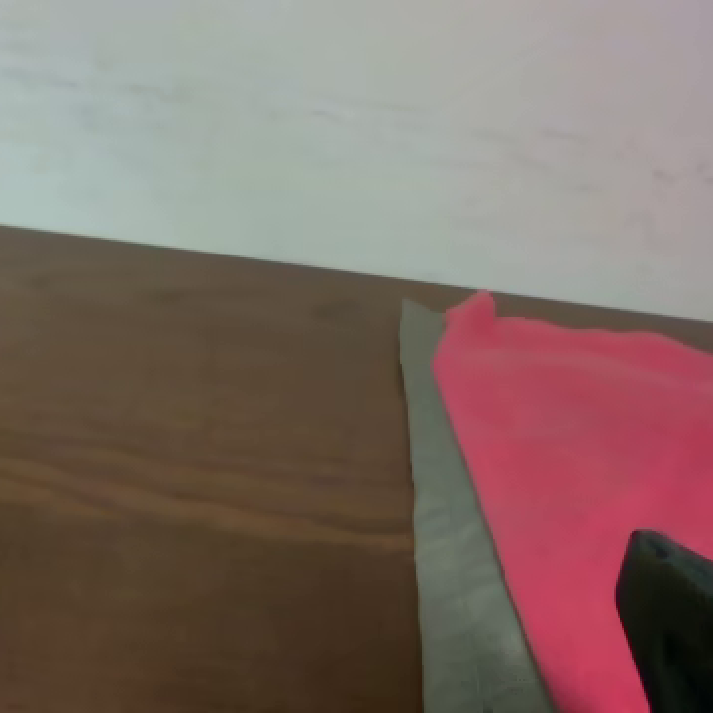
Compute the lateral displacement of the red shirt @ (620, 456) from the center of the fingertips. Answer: right 17.9 cm
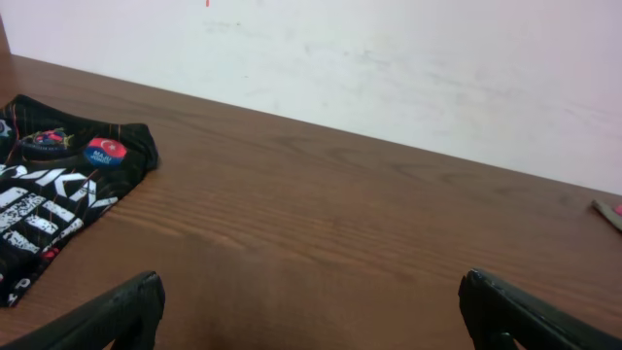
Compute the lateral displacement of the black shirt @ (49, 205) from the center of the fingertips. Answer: left 23.0 cm
